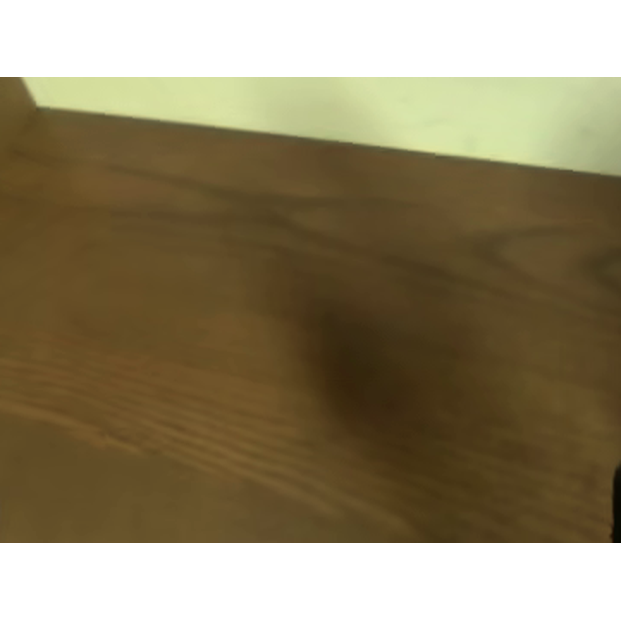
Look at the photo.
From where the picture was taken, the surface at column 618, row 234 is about 0.521 m away.
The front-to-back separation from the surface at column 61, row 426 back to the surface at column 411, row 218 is 0.090 m.
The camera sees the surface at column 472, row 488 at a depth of 0.422 m.
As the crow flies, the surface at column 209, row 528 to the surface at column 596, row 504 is 0.269 m.
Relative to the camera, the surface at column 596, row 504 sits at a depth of 0.417 m.
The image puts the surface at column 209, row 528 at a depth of 0.408 m.
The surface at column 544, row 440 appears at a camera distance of 0.438 m.
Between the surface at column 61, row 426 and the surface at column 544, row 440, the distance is 0.376 m.
